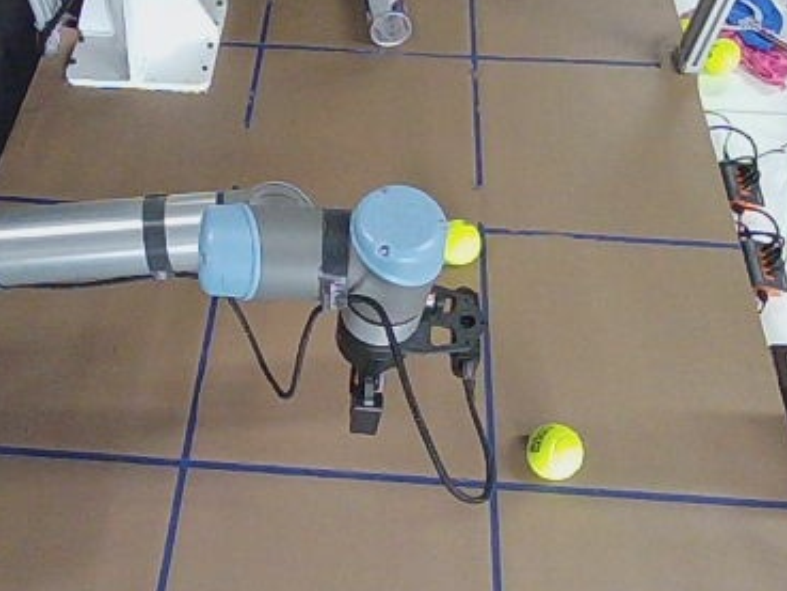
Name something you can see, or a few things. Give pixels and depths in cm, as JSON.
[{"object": "clear tennis ball can", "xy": [391, 22], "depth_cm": 149.6}, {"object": "black orange power strip", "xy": [766, 263], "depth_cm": 128.1}, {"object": "pink plastic toy", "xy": [760, 60], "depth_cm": 157.3}, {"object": "blue plastic toy", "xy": [756, 7], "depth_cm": 168.5}, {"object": "white pedestal column", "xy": [139, 26], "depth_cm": 136.9}]
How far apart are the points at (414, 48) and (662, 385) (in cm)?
75.0
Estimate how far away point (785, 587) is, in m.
0.933
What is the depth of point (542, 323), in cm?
114.0
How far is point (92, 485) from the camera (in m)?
1.006
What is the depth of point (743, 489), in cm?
100.2
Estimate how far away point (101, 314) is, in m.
1.149
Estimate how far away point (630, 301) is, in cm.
116.3
